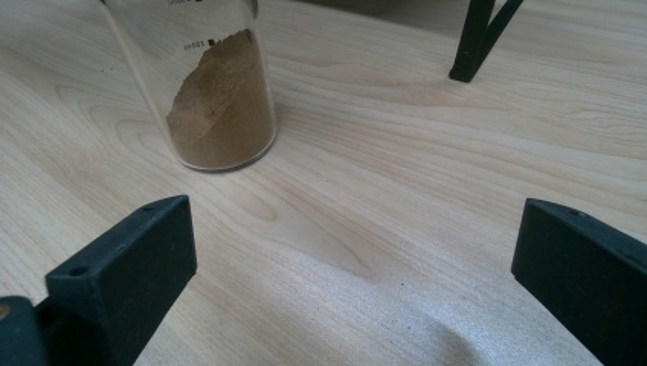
> Depth reading at the spot at (426, 154), in cm? A rough figure will do. Tell me briefly.
16 centimeters from the camera.
> How far do you reckon the spot at (417, 109) is from the spot at (20, 102), in cm? A rough figure will do. Tell me briefly.
Estimated: 24 centimeters.
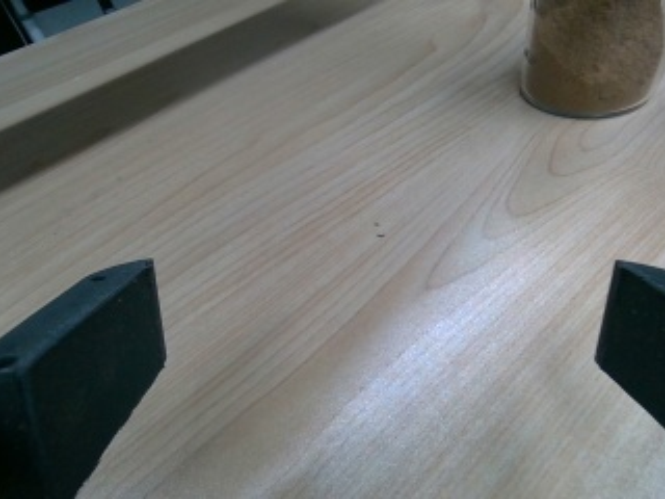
> Depth reading at the spot at (202, 102), in cm? A rough figure will do. Tell me briefly.
22 centimeters from the camera.
> How far do you reckon the spot at (607, 23) is from the spot at (264, 287), in cm? A rough figure will do. Tell me briefly.
Estimated: 13 centimeters.
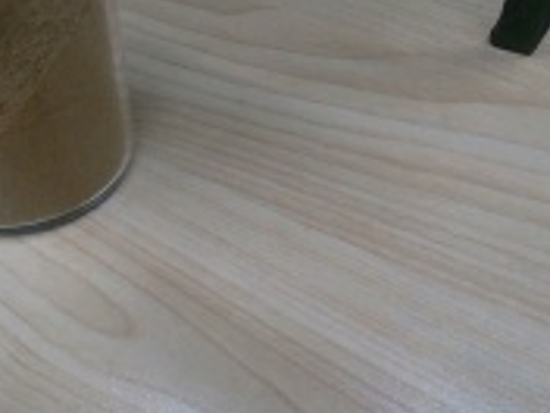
> Depth reading at the spot at (42, 251), in cm? A rough figure will do. Tell me briefly.
15 centimeters from the camera.
> How far do you reckon the spot at (14, 301) is from the spot at (401, 123), in cm? A rough figure will do. Tell me briefly.
Estimated: 11 centimeters.
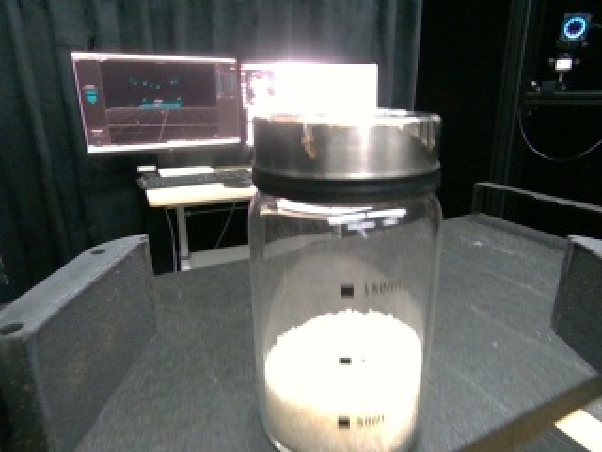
> Depth reading at the spot at (21, 78), in cm? A rough figure will do. Tell me briefly.
190 centimeters from the camera.
> How far do you reckon the spot at (32, 243) is from the spot at (100, 125), in cm? A rough figure will do. Tell me briefly.
Estimated: 73 centimeters.
